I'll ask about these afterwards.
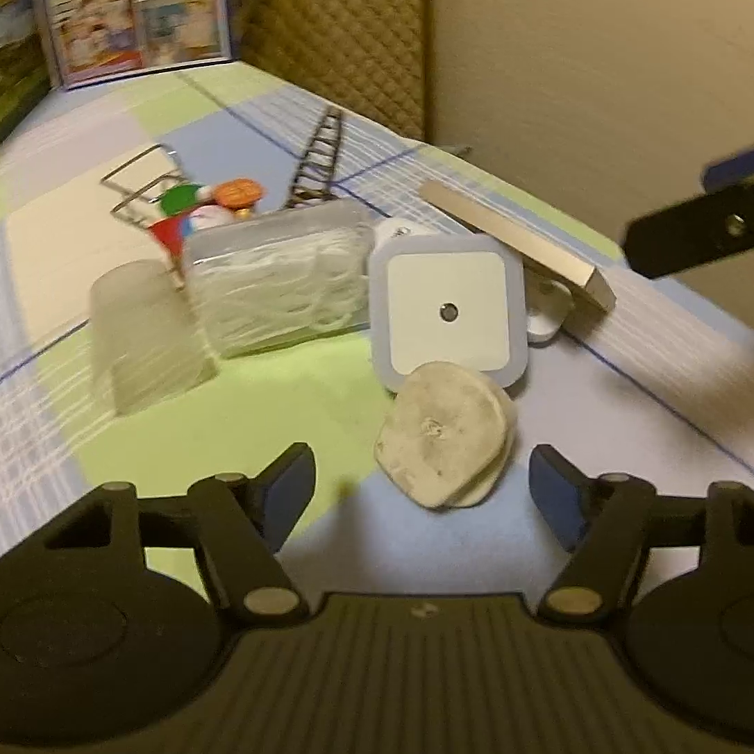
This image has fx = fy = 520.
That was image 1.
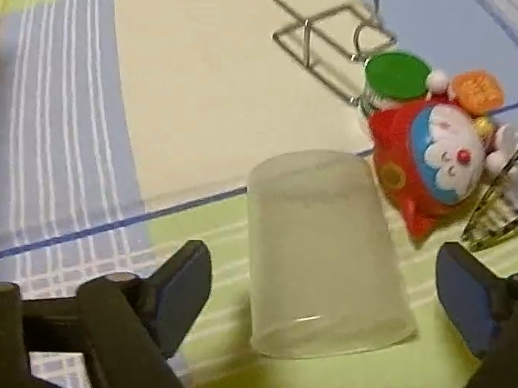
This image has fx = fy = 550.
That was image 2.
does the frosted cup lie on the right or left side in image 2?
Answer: right
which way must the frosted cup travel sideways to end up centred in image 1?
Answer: right
